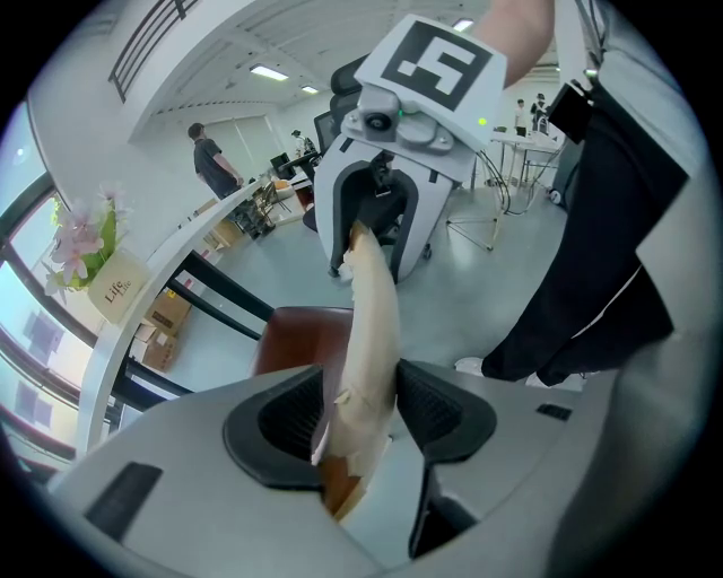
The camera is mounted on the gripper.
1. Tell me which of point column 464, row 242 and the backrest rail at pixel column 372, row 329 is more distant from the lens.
Point column 464, row 242 is more distant.
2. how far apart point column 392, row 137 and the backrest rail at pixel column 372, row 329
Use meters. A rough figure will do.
About 0.14 meters, straight-line.
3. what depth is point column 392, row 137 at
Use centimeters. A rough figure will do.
Looks like 10 centimeters.
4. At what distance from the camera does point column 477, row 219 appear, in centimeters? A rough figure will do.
It's roughly 114 centimeters from the lens.
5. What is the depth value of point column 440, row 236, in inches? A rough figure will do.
About 45 inches from the camera.
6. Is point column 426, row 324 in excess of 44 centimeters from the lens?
yep
